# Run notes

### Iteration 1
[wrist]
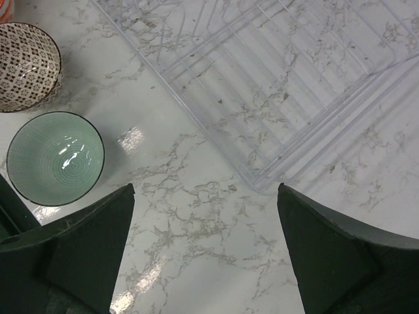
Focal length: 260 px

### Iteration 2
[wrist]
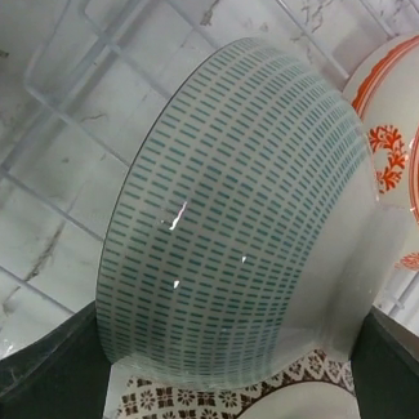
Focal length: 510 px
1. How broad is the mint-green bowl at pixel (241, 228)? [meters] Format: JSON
{"answer_m": 0.068}
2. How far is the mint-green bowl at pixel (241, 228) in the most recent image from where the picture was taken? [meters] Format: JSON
{"answer_m": 0.115}
